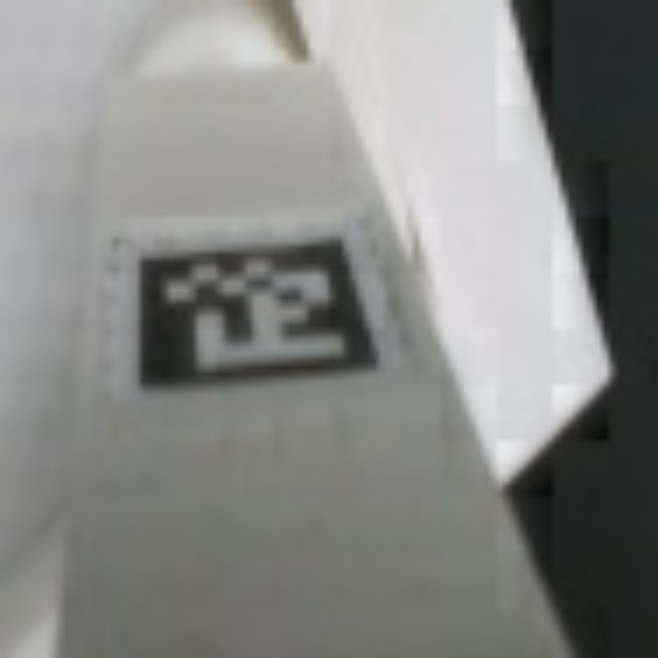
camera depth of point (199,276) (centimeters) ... 11.3
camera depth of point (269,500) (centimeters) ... 8.5
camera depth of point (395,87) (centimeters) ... 17.0
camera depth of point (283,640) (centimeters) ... 7.6
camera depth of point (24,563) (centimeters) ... 20.1
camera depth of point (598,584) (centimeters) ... 22.1
